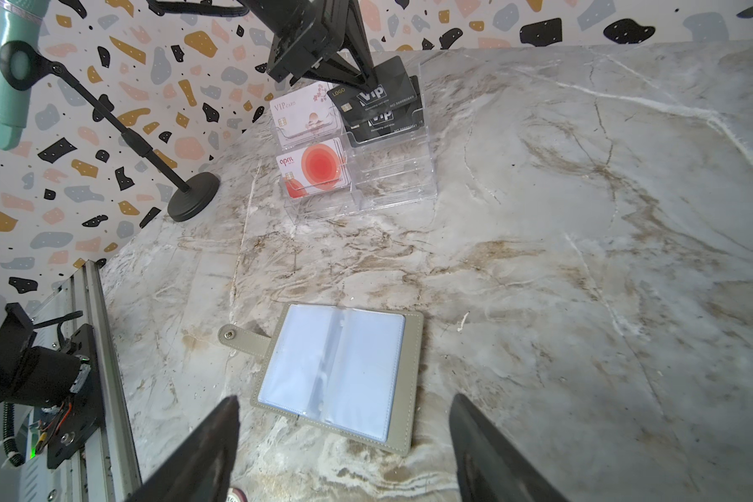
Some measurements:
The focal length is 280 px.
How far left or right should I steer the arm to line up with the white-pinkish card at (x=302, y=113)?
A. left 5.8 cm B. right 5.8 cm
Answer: A
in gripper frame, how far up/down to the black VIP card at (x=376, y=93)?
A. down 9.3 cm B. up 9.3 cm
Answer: B
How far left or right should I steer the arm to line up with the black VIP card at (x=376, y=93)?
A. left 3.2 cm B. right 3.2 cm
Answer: B
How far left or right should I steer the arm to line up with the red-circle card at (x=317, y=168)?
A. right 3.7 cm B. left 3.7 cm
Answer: B
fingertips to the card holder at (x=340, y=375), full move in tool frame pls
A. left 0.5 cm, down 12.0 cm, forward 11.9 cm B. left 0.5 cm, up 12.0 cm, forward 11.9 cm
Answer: A
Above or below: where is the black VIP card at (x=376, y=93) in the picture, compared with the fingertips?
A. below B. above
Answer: B
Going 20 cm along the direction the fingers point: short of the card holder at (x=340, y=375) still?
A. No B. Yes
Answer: A
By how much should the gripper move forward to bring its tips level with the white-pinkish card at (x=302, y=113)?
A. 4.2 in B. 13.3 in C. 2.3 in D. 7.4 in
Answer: B
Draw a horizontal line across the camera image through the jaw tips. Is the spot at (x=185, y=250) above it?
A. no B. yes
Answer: B
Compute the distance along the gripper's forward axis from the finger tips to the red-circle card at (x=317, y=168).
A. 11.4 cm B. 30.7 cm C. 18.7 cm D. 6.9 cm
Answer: B
